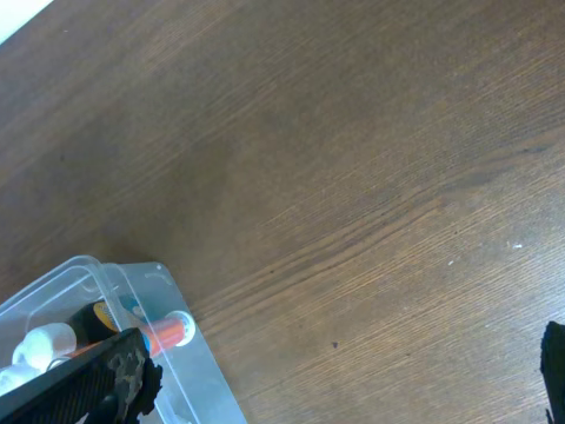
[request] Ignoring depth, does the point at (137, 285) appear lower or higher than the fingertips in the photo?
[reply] higher
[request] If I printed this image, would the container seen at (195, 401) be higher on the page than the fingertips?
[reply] no
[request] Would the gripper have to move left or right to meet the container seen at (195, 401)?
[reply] left
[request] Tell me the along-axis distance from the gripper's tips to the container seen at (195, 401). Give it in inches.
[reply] 6.1
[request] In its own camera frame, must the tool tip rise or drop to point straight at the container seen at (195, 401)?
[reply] down
